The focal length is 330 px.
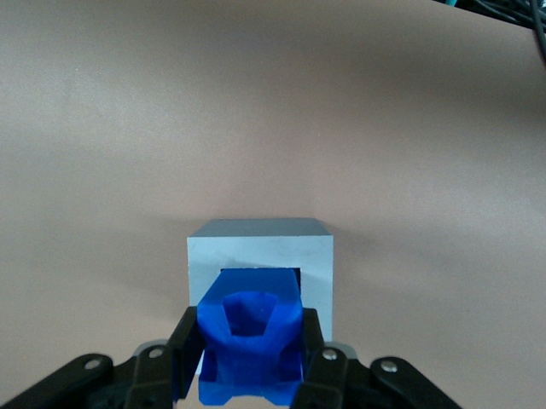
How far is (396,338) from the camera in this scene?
293mm

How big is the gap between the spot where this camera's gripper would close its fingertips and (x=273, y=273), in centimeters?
3.9

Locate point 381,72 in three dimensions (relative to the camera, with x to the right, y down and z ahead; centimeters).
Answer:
(8.7, -11.0, 27.3)

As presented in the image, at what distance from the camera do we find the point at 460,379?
29.9cm

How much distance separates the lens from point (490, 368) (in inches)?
11.77

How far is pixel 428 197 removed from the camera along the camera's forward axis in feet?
0.930

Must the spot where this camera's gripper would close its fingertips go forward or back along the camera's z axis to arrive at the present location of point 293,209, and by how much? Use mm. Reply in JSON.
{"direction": "forward", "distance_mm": 125}

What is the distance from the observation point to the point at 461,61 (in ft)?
0.901

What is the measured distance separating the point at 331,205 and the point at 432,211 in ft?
0.293

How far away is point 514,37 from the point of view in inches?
10.81

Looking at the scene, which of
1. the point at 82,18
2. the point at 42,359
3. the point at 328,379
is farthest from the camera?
the point at 42,359

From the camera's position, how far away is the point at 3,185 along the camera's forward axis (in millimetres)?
269

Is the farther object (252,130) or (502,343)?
(502,343)

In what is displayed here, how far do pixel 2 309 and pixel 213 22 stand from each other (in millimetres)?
300

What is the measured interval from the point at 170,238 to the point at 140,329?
8.5cm

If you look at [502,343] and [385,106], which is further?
[502,343]

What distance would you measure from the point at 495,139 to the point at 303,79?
0.569 ft

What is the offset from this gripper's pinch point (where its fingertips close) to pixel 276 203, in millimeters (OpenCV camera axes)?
(10, -55, 124)

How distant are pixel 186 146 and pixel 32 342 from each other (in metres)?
0.215

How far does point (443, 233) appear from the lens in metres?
0.287

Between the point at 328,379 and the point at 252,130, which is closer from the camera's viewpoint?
the point at 328,379

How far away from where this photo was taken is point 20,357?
28.2cm

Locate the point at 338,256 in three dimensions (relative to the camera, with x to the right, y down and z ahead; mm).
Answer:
(53, 44, 285)

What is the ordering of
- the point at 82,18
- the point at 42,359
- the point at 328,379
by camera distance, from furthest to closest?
the point at 42,359
the point at 82,18
the point at 328,379

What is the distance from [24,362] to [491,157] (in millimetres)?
442

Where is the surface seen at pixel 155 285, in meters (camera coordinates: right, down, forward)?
(-0.104, 0.070, 0.281)

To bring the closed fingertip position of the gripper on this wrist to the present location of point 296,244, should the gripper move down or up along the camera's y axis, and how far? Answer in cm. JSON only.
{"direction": "up", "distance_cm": 2.9}
